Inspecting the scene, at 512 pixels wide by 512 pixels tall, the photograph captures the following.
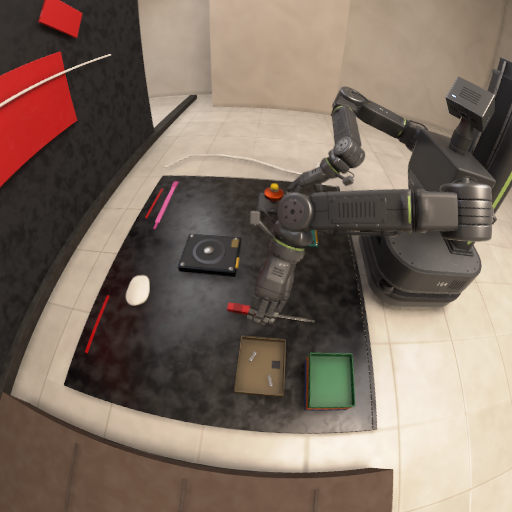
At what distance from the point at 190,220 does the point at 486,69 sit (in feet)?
12.691

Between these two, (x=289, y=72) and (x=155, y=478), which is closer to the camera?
(x=155, y=478)

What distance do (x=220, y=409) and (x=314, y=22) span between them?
2.677 m

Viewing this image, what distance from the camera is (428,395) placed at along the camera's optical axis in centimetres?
67.3

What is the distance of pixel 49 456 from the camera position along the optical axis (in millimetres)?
397

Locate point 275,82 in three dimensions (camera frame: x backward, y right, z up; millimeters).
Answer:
(-2080, 181, 1613)

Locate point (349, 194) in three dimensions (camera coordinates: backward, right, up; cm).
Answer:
(-38.6, 14.6, 9.6)

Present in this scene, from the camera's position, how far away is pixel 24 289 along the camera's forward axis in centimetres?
75.7

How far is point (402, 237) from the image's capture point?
2.641 feet

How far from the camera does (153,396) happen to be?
670mm

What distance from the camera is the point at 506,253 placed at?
112.9cm

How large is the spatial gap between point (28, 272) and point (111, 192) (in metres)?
0.689

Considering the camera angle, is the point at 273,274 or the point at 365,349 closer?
the point at 273,274

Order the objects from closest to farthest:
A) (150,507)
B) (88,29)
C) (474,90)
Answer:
(150,507) → (474,90) → (88,29)

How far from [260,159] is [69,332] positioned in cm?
139.6

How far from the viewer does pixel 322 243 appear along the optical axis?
1.097 metres

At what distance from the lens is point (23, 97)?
556mm

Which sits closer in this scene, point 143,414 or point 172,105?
point 143,414

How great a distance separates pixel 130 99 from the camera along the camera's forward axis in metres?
1.351

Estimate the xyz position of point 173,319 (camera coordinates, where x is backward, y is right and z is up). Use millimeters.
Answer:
(-846, -280, -215)

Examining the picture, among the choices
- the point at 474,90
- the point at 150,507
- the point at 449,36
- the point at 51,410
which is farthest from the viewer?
the point at 449,36

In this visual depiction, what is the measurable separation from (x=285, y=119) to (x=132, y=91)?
130.4 centimetres

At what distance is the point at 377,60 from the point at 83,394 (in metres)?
3.563
